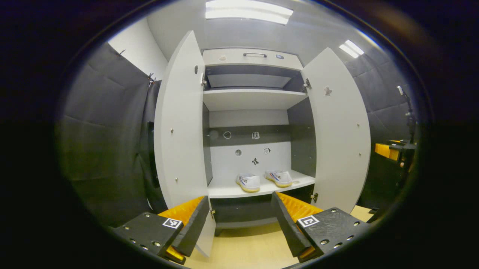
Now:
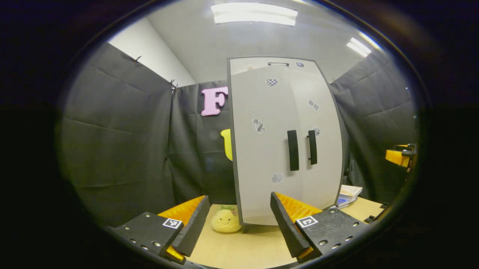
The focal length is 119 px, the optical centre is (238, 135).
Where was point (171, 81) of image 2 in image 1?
[150, 75]
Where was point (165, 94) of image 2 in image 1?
[141, 88]
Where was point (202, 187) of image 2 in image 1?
hidden
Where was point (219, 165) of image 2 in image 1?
hidden
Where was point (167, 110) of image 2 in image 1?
[141, 104]
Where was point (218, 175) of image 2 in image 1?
hidden
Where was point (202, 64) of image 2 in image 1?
hidden
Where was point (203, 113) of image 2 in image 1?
hidden
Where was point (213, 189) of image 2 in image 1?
hidden
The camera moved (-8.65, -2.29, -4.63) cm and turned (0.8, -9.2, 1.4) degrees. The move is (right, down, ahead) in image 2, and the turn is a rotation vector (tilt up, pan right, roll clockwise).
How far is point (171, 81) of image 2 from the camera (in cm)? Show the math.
Match in image 1: (150, 75)
Lens distortion: too large to triangulate
Estimated depth ≈ 119.9 cm
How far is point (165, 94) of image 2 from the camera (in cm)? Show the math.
Match in image 1: (141, 88)
Lens distortion: too large to triangulate
Estimated depth ≈ 107.1 cm
